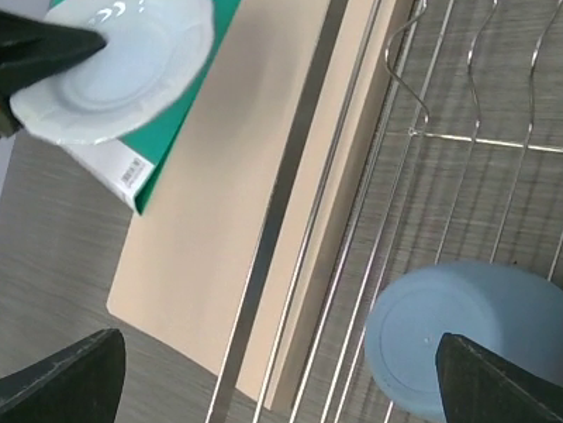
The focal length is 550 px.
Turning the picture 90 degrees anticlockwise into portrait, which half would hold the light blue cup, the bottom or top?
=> top
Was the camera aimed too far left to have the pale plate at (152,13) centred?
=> no
